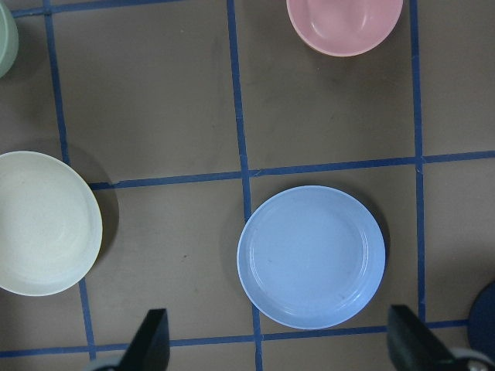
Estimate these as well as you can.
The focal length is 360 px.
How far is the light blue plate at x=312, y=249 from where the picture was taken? The range from the camera to the light blue plate at x=312, y=249 is 49.8 cm.
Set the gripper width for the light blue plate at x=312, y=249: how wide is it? The true width of the light blue plate at x=312, y=249 is 19.8 cm.
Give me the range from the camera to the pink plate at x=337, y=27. Measured from the camera, the pink plate at x=337, y=27 is 45.9 cm away.
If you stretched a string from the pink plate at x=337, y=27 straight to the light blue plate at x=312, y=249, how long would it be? The segment joining the pink plate at x=337, y=27 and the light blue plate at x=312, y=249 has a length of 29.4 cm.
